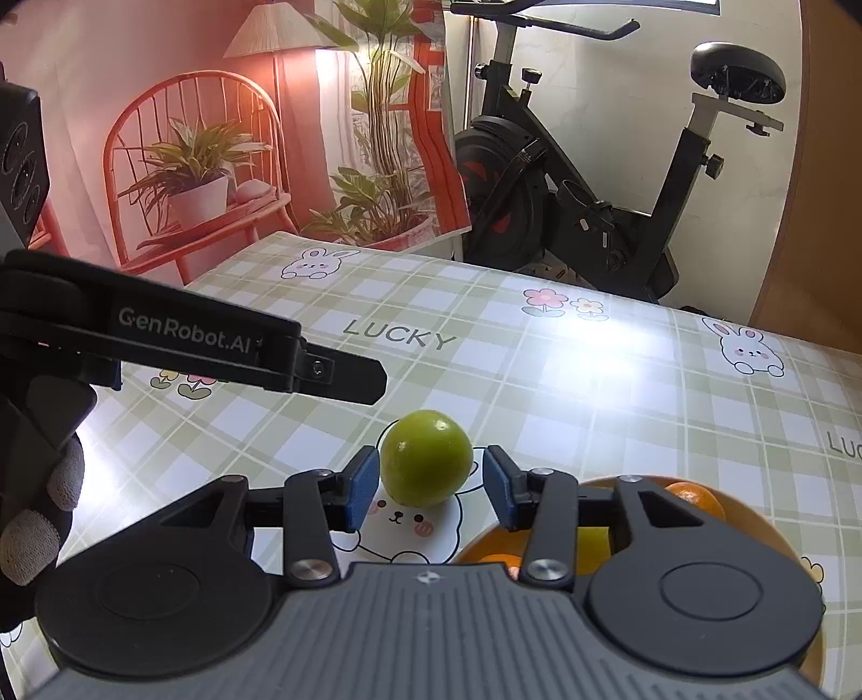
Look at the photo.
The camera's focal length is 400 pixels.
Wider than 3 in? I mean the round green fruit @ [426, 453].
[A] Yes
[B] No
B
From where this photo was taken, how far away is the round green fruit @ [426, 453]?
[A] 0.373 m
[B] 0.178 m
B
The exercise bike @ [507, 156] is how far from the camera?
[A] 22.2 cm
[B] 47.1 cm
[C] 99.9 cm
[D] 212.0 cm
C
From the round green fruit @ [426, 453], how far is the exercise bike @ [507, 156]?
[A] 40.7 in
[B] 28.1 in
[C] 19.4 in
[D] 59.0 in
A
